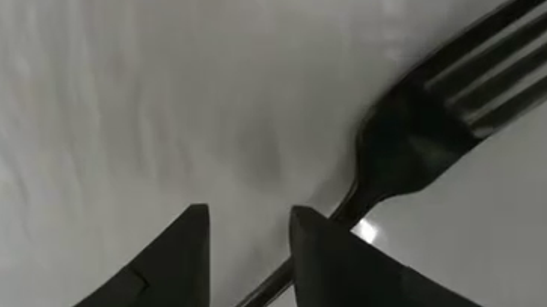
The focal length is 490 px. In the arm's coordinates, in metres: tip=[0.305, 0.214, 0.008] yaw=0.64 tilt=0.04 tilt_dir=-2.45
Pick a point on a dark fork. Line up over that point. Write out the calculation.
Dark fork: pixel (475, 75)
Where the gripper would land: (251, 206)
Gap right in the image ≈ 0.048 m
Gap up in the image ≈ 0.031 m
Image right, in the arm's axes = (cos(yaw), sin(yaw)) = (cos(0.64), sin(0.64)) = (0.802, 0.597)
Image up, in the arm's axes = (-sin(yaw), cos(yaw)) = (-0.597, 0.802)
Move = gap right · image right + gap up · image up = 0.048 · (0.802, 0.597) + 0.031 · (-0.597, 0.802) = (0.020, 0.054) m
New position = tip + move = (0.305, 0.214) + (0.020, 0.054) = (0.325, 0.268) m
Distance to move = √(0.020² + 0.054²) = 0.058 m
Lined up to begin with (within 0.02 m)? 0.058 ≥ 0.02, so no
